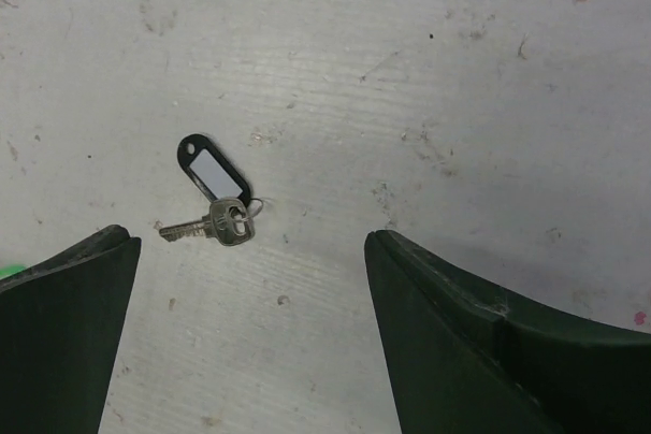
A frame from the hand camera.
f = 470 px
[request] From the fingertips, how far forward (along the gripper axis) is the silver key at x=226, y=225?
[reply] Still 0.052 metres.
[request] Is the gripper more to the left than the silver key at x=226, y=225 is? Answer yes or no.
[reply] No
